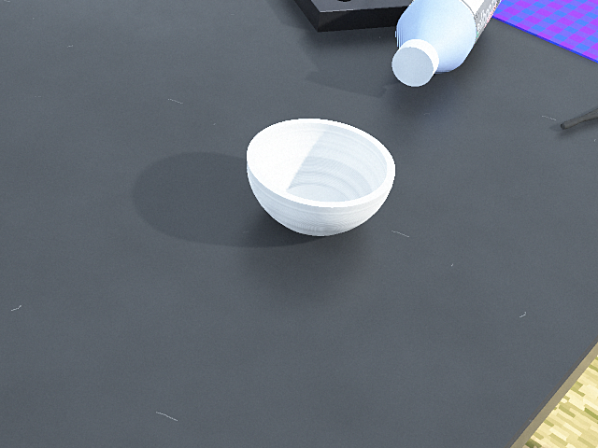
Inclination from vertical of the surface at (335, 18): 0°
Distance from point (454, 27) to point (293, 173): 18 cm
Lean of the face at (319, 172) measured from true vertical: 40°
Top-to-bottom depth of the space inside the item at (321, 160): 3 cm
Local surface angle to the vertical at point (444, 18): 60°
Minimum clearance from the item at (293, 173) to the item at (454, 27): 11 cm
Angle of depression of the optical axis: 39°
